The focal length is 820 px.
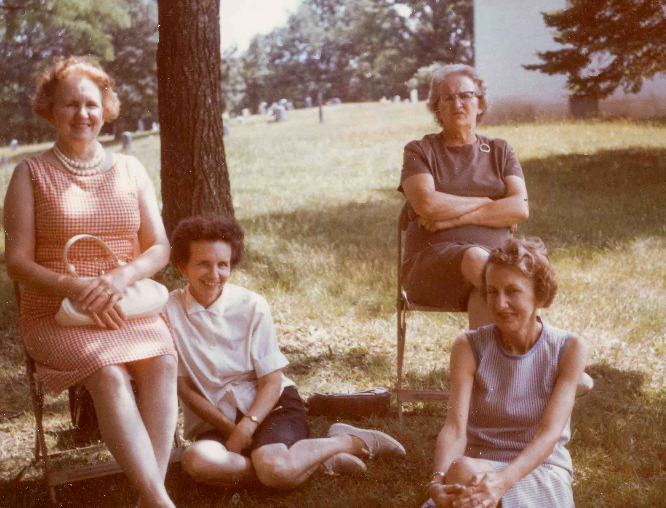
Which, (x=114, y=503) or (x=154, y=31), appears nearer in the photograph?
(x=114, y=503)

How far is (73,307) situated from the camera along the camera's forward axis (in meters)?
3.05

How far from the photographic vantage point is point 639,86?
969 centimetres

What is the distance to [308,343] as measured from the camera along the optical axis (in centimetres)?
538

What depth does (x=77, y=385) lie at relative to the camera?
3440mm

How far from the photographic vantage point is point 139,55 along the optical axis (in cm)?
2154

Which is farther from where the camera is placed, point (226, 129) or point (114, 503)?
point (226, 129)

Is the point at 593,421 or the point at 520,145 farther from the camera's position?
the point at 520,145

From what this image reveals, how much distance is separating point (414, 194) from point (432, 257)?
1.06 ft

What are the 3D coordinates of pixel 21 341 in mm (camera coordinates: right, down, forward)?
(-1907, 539, 5026)

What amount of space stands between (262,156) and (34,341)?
10882mm

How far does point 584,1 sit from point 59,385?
715 cm

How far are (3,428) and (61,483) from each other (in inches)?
45.0

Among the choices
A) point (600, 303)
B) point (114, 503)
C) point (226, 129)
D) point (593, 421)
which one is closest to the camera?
point (114, 503)

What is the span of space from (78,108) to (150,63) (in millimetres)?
19493

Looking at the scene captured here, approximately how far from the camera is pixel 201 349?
133 inches

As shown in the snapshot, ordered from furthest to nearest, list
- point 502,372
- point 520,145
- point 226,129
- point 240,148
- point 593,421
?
point 226,129, point 240,148, point 520,145, point 593,421, point 502,372

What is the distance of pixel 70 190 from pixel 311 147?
37.5ft

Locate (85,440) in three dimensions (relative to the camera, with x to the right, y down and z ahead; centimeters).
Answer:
(-120, 91, 397)

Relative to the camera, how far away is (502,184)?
4.09m

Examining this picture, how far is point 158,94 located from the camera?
5366mm

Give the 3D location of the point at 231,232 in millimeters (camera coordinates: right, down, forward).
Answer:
(-412, -89, 3347)

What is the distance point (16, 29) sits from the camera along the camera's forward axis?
54.9 ft
